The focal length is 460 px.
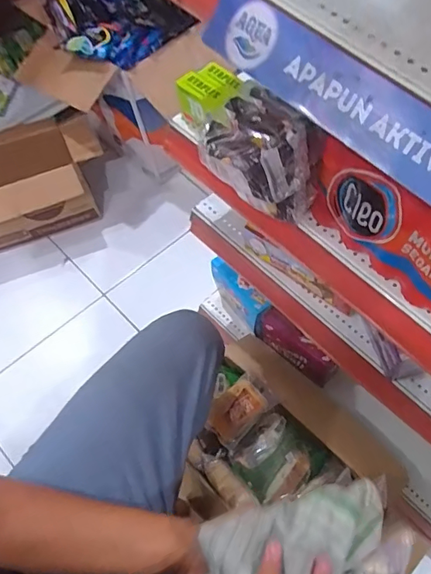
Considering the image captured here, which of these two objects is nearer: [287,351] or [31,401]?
[287,351]

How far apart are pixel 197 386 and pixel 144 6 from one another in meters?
0.888

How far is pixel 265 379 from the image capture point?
837mm

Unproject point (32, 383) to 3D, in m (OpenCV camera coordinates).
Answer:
(-0.442, 0.251, 1.166)

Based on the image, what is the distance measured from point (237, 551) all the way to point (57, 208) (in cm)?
114.6

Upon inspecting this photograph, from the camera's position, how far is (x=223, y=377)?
0.852 meters

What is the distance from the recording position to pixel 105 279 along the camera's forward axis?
1.274 metres

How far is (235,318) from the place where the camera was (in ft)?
3.414

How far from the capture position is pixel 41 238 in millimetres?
1350

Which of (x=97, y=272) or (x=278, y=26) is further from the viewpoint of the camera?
(x=97, y=272)

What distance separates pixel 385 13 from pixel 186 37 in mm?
878

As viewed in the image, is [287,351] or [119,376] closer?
[119,376]

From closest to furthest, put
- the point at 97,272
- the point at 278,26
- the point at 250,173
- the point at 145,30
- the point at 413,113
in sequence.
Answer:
the point at 413,113 → the point at 278,26 → the point at 250,173 → the point at 145,30 → the point at 97,272

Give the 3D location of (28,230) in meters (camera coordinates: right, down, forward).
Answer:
(-0.478, -0.130, 1.322)

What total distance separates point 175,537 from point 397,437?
62.3cm

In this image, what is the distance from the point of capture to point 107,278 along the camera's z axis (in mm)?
1272

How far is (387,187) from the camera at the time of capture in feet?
1.499

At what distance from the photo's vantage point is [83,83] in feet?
3.884

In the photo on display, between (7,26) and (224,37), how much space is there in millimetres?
1299

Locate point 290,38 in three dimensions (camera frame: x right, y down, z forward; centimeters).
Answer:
(6.2, -18.8, 38.8)

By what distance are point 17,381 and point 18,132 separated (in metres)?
0.634

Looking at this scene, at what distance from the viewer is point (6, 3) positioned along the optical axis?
4.555 feet

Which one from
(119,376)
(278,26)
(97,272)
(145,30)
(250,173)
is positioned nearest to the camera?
(278,26)
